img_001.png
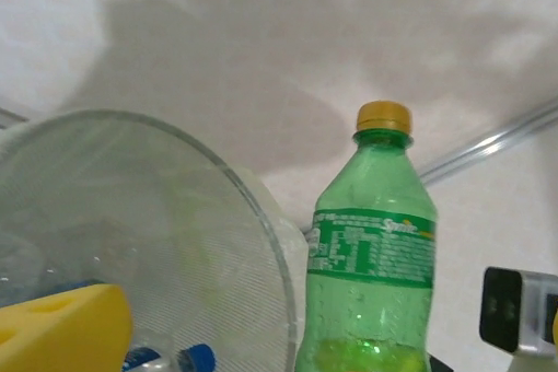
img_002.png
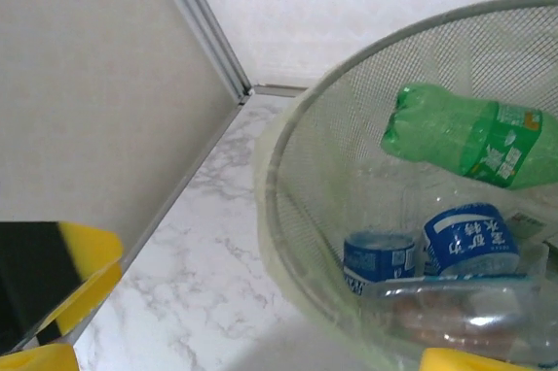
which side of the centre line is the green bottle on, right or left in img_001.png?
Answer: right
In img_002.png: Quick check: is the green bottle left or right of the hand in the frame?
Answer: right
